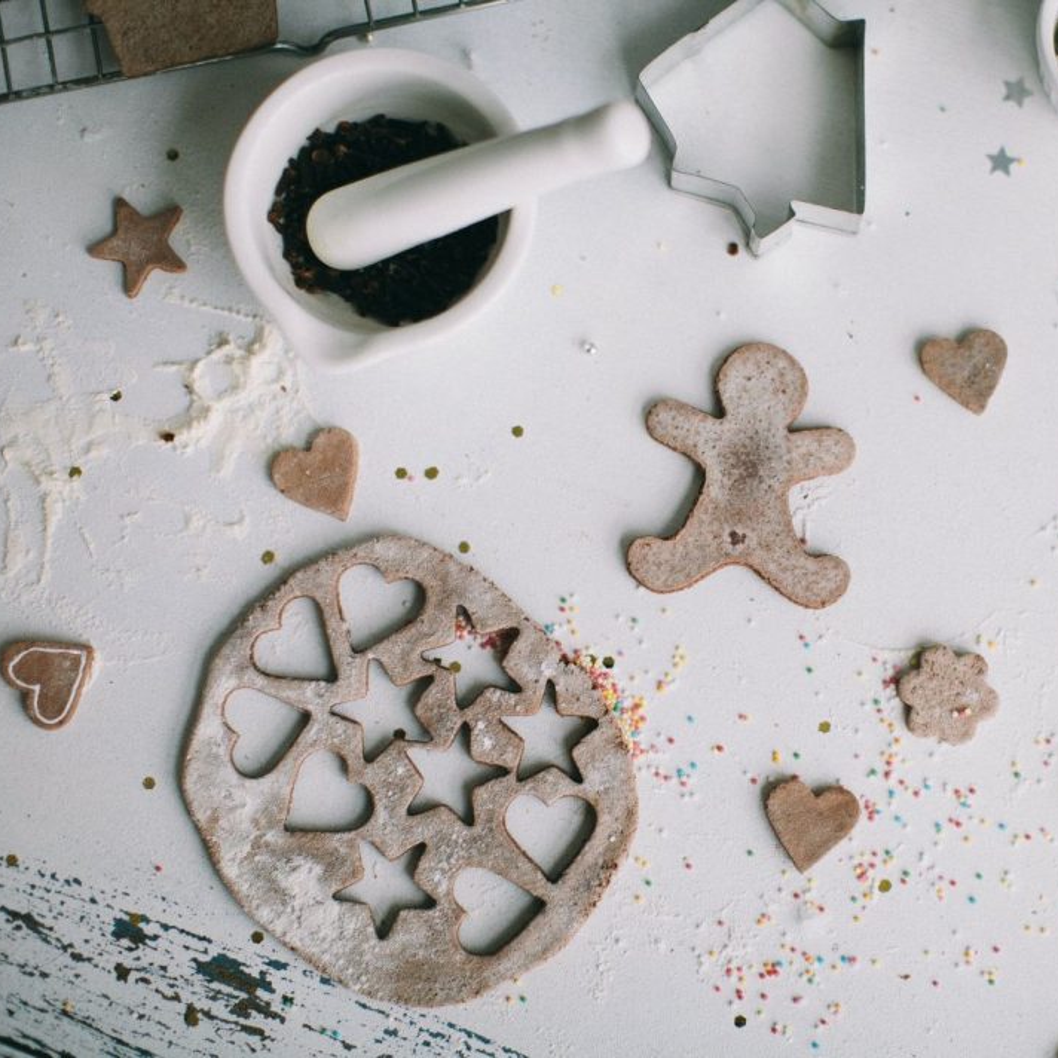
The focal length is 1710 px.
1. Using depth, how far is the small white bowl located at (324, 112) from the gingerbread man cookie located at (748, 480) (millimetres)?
About 193 millimetres apart.
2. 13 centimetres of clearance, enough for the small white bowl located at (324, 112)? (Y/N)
Y.
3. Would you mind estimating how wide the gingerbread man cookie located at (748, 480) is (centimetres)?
The gingerbread man cookie located at (748, 480): about 7.9 centimetres.
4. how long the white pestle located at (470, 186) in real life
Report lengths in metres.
I make the white pestle located at (470, 186) about 0.109 metres.
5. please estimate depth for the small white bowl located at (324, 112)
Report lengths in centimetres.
Looks like 57.6 centimetres.
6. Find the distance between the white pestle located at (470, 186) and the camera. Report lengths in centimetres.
The camera is 51.7 centimetres from the white pestle located at (470, 186).
